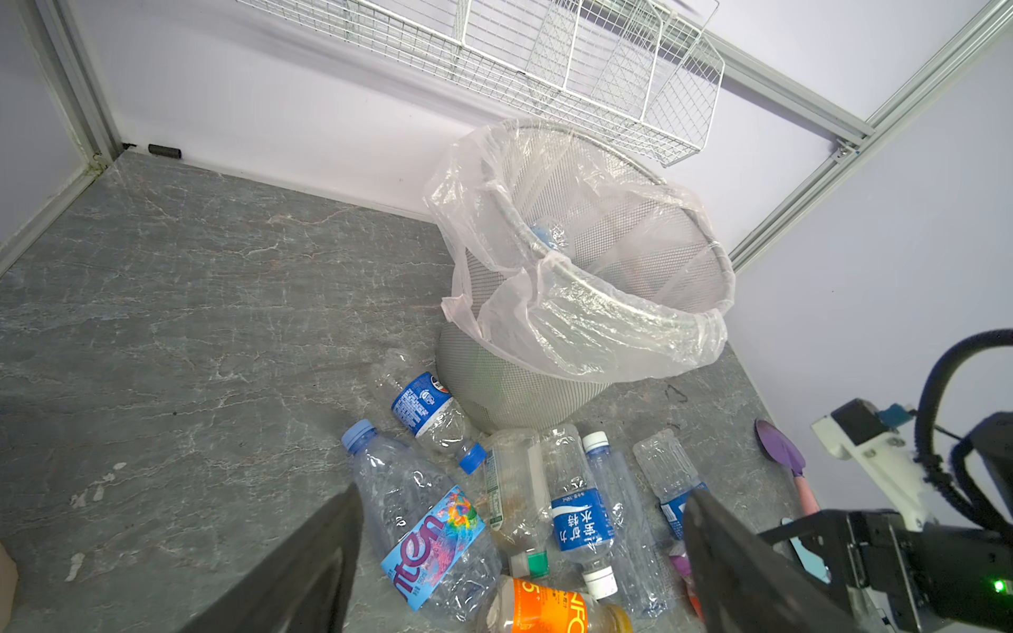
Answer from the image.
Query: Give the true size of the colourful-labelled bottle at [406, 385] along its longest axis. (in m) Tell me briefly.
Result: Along its longest axis, the colourful-labelled bottle at [406, 385] measures 0.157m.
